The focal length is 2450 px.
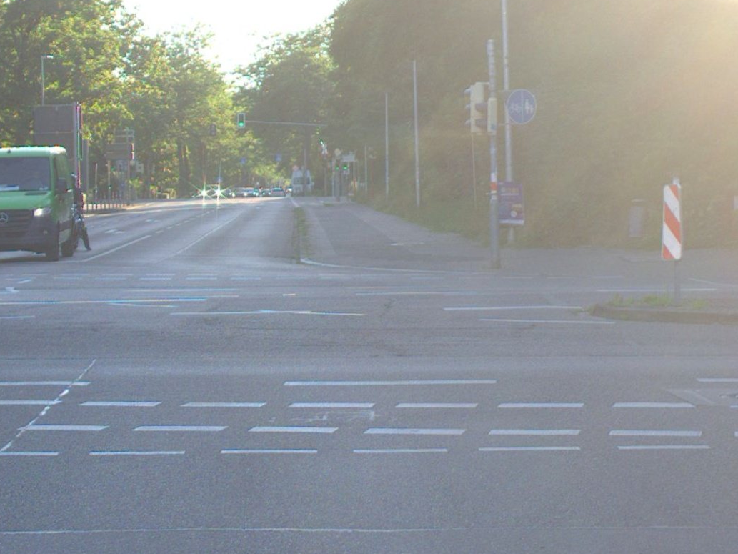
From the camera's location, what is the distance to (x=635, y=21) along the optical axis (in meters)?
48.5

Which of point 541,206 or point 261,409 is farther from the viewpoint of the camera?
point 541,206

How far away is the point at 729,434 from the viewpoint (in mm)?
14401

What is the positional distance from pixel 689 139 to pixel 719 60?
1603 mm

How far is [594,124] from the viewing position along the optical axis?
4902cm

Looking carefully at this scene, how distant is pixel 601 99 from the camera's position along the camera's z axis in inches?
1893

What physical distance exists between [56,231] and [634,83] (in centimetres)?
1167

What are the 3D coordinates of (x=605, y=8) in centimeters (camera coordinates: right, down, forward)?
(546, -616, 5648)

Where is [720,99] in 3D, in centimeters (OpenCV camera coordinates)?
(667, -335, 4647)

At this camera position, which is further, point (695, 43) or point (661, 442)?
point (695, 43)

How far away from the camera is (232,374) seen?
1904cm

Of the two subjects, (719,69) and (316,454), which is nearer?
(316,454)

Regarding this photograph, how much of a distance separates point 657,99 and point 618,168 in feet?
5.58

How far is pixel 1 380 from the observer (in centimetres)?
1846

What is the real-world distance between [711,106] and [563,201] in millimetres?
4972

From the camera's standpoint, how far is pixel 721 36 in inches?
1760

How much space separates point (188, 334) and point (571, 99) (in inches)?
1047

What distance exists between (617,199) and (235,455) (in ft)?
115

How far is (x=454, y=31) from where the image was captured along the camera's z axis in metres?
57.1

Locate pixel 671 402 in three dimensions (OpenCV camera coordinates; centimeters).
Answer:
(202, 83, 1638)

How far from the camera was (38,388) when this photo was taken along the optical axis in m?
17.9

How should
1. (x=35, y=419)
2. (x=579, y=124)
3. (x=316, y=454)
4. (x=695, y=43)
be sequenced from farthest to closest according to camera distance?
(x=579, y=124) → (x=695, y=43) → (x=35, y=419) → (x=316, y=454)

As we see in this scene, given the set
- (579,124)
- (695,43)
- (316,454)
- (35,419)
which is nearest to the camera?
(316,454)
